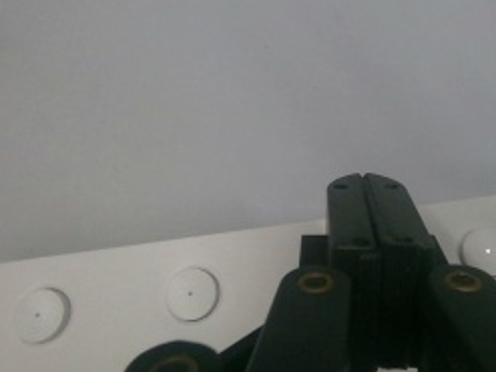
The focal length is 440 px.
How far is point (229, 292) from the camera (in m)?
0.12
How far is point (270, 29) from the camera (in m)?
0.19
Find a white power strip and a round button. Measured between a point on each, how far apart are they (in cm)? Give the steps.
White power strip: pixel (19, 334), depth ~ 11.8 cm
Round button: pixel (191, 288), depth ~ 12.2 cm
Difference in the image plane ~ 4.8 cm
Depth difference = 12.2 - 11.8 = 0.4 cm
Distance = sqrt(difference in the image plane**2 + depth difference**2) = sqrt(4.8**2 + 0.4**2) = 4.8 cm
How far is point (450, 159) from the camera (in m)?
0.17
